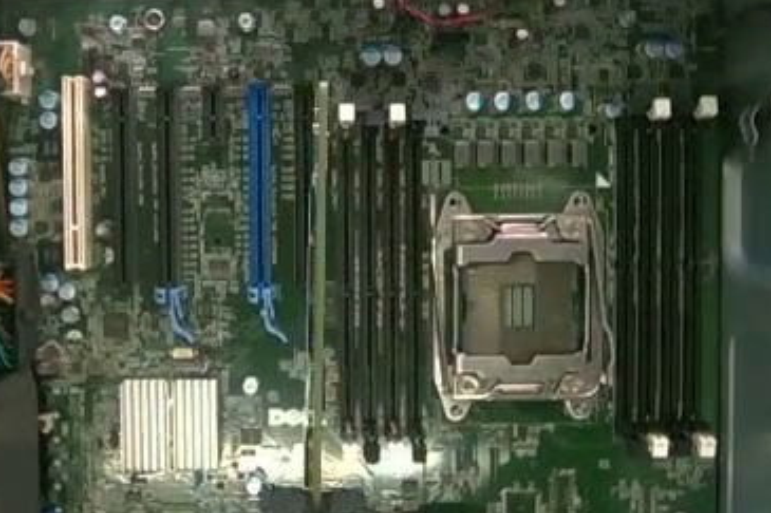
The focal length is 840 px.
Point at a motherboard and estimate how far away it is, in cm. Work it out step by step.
Position in the image: (370, 233)
Edge pixels: (32, 285), (714, 268)
Size in the image = √((714 - 32)² + (285 - 268)²) = 682 px
Real size ≈ 30.6 cm
Depth = focal length · real size / size in the image = 840 · 30.6 / 682 = 37.7 cm
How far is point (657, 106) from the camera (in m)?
0.351
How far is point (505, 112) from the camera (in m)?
0.371
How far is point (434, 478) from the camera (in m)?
0.377
